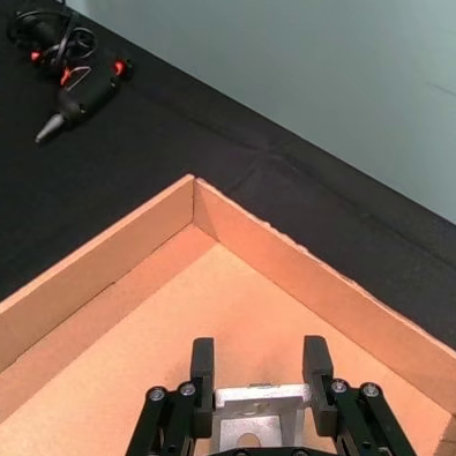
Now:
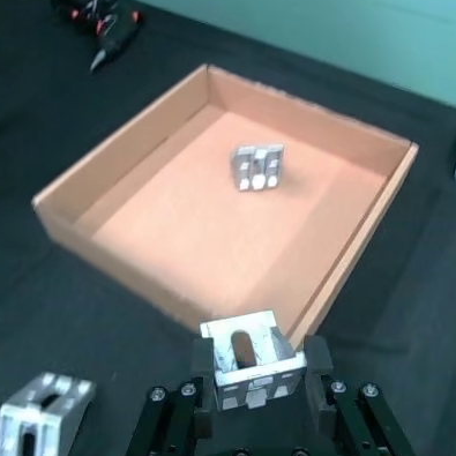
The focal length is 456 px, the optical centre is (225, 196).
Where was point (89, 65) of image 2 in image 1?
[36, 133]
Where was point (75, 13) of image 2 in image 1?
[35, 54]
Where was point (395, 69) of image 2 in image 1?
[439, 165]
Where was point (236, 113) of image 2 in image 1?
[229, 250]
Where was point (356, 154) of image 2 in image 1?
[408, 366]
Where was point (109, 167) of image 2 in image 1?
out of view
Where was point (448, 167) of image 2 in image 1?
out of view
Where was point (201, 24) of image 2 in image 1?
[205, 91]
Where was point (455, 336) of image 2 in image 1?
out of view
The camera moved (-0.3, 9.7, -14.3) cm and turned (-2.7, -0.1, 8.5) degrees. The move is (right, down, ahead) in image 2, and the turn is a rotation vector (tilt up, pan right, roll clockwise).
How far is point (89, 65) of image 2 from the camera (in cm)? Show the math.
Match in image 1: (36, 133)
Lens distortion: small
Without the rotation = (36, 133) rotated by (2.7, 0.1, -8.5) degrees = (27, 140)
Disparity in y = 140 - 65 = 75 px
Pixels from centre = 140 - 196 = -56 px
Depth = (focal length × move down - pixels from centre × move ahead) / disparity = (456 × 9.7 - (-56) × (-14.3)) / 75 = (4423.2 - 800.8) / 75 = 3622.4 / 75 = 48.3 cm
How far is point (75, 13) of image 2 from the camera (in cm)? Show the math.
Match in image 1: (35, 54)
Lens distortion: small
Without the rotation = (35, 54) rotated by (2.7, 0.1, -8.5) degrees = (12, 60)
Disparity in x = 12 - 75 = -63 px
Pixels from centre = 12 - 225 = -213 px
Depth = (focal length × move right - pixels from centre × move ahead) / disparity = (456 × (-0.3) - (-213) × (-14.3)) / (-63) = (-136.8 - 3045.9) / (-63) = -3182.7 / (-63) = 50.5 cm
